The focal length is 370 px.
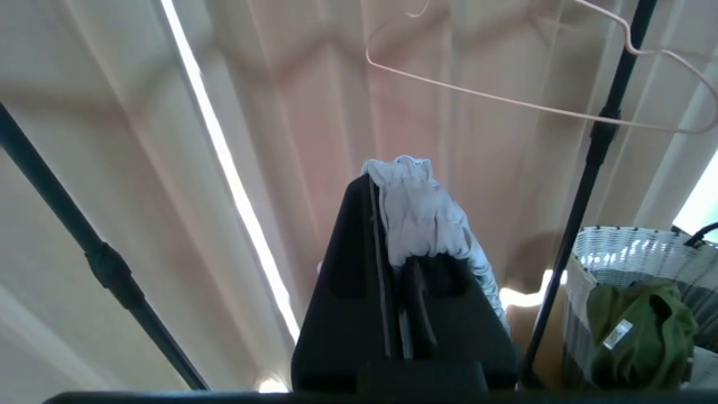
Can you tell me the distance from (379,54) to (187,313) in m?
0.640

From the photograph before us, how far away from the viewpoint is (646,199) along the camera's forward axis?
1151mm

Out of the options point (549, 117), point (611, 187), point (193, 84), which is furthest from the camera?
point (611, 187)

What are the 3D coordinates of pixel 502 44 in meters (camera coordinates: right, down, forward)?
(0.269, -0.281, 0.666)

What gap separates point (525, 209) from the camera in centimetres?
95.9

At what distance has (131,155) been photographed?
1.882 feet

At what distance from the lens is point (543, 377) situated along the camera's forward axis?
3.347ft

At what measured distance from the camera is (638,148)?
3.229 ft

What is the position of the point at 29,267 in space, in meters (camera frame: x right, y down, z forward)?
(-0.519, 0.111, 0.587)

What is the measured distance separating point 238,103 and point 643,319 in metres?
0.741

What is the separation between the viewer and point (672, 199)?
1.210 metres

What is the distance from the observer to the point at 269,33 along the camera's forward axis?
1.741 ft

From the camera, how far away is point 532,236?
3.413 feet

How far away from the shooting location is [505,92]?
727 mm

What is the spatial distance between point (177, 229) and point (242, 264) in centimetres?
13.8

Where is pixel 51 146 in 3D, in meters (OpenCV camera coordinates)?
(-0.398, -0.069, 0.482)

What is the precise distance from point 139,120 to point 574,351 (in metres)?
1.055

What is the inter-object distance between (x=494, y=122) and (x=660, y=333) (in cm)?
47.1

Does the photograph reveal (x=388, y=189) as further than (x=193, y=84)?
No

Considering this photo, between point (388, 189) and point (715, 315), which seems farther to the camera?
point (715, 315)

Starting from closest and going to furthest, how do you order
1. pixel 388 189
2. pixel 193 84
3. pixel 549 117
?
pixel 388 189 → pixel 193 84 → pixel 549 117

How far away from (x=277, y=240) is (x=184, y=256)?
0.629ft
